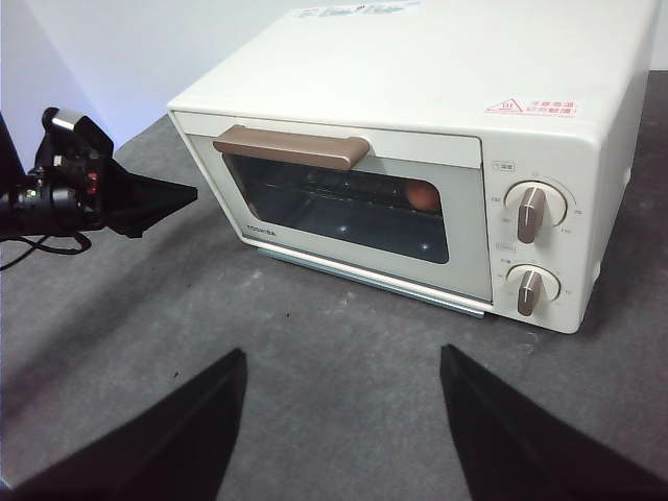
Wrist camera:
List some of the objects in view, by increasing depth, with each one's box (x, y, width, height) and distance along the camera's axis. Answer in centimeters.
white toaster oven: [169, 0, 489, 333], 29.3 cm
brown egg: [405, 180, 35, 31], 38.0 cm

